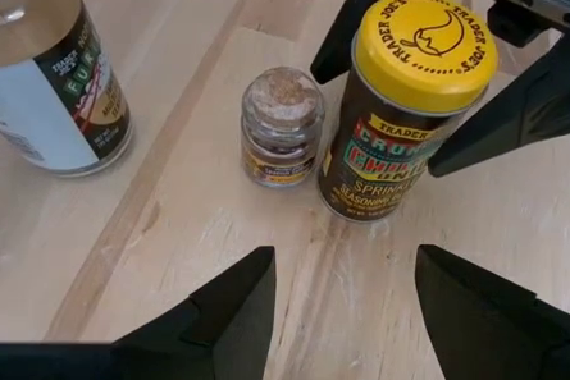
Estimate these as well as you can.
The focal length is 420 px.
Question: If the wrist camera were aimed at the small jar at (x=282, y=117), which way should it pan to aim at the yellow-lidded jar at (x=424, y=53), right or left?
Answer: right

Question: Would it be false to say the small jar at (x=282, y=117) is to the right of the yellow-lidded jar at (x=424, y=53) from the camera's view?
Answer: yes

